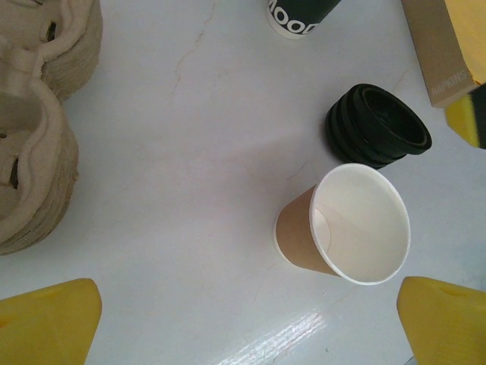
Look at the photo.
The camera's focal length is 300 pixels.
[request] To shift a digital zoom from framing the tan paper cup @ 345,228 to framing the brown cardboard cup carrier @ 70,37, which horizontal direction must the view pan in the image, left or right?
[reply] Left.
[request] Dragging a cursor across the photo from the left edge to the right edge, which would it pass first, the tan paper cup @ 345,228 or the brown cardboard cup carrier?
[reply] The brown cardboard cup carrier.
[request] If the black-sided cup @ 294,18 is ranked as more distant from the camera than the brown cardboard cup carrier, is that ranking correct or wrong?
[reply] Correct.
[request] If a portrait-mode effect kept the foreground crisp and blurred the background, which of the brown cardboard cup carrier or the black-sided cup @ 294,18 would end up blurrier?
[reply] The black-sided cup.
